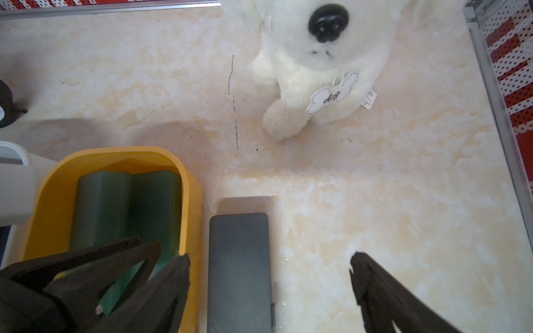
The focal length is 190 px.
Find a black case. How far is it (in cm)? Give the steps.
Position in the image: (239, 259)
Edge pixels: (208, 272), (270, 272)
Span in the image = 270 − 208 = 62 px
Actual span ≈ 6.9 cm
Distance from the camera = focal length × actual span ÷ span in the image = 190 × 6.9 ÷ 62 = 21.1 cm
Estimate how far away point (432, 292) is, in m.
0.211
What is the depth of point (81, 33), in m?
0.329
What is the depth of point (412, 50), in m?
0.283
